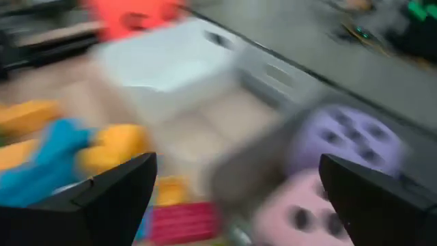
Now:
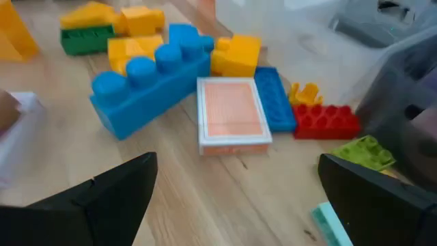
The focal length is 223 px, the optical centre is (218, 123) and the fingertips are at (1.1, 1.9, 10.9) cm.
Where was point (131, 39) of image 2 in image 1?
[6, 148]
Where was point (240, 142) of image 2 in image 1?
out of view
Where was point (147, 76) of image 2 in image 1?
out of view
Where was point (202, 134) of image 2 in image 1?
out of view
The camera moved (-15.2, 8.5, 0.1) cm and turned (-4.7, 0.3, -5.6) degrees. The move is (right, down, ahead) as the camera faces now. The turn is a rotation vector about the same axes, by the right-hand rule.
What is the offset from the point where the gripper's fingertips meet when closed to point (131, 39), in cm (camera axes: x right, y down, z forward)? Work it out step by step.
Same point in image 1: (6, 148)
Lens distortion: small
With the camera's turn undone = (6, 148) rotated by (4.7, -0.3, 5.6) degrees = (4, 109)
Shift in x = 4 − 131 = -127 px
Pixels from centre = 4 − 218 = -214 px
Depth = (focal length × move right − pixels from centre × move ahead) ÷ shift = (223 × (-15.2) − (-214) × 0.1) ÷ (-127) = (-3389.6 − (-21.4)) ÷ (-127) = -3368.2 ÷ (-127) = 26.5 cm
Right of the camera ≈ -10.5 cm
Down from the camera ≈ -10.0 cm
Offset = (right, down, depth) − fingertips = (-10.5, -10.0, 26.5) − (1.1, 1.9, 10.9) = (-11.6, -11.9, 15.6) cm
Between the fingers? no
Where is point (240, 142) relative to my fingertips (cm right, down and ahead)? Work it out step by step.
Same point in image 1: out of view, so can't triangulate
Depth ≈ 20.0 cm
Right of the camera = (x − centre x) × depth ÷ focal length = (240 − 218) × 20.0 ÷ 223 = 2.0 cm
Down from the camera = (y − centre y) × depth ÷ focal length = (142 − 123) × 20.0 ÷ 223 = 1.7 cm
Offset = (right, down, depth) − fingertips = (2.0, 1.7, 20.0) − (1.1, 1.9, 10.9) = (0.9, -0.2, 9.1) cm
Between the fingers? no
